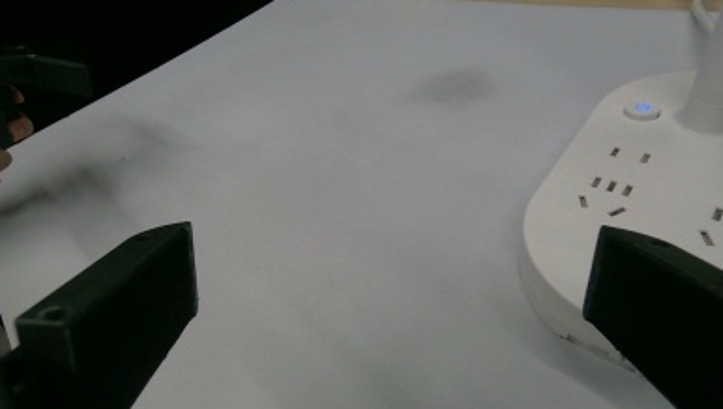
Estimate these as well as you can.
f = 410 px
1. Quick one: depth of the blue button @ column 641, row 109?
215mm
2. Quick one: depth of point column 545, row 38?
349mm
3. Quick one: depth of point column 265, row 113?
382mm
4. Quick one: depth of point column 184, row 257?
85mm
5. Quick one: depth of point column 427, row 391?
173mm
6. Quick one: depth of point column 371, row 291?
215mm
